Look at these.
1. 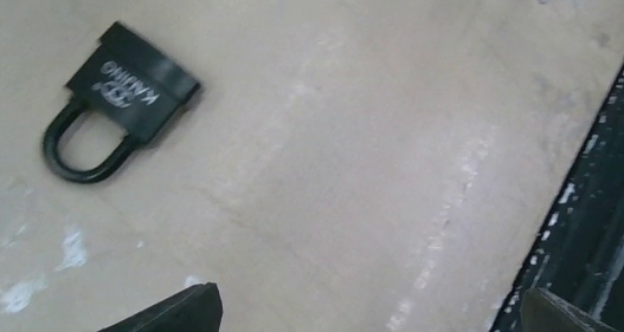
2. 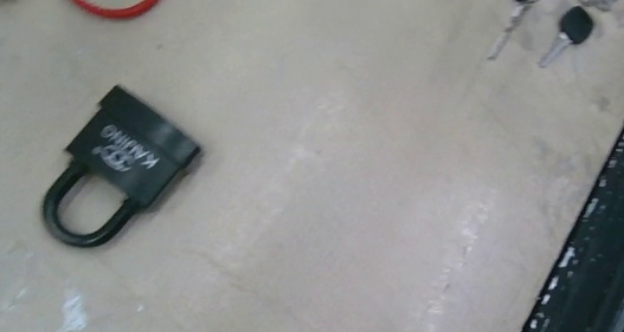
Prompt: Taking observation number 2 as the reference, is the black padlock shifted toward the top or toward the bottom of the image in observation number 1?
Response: Toward the top

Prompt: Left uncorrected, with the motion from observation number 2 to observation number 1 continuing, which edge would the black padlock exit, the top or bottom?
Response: Top

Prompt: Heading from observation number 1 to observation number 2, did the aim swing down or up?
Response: Up

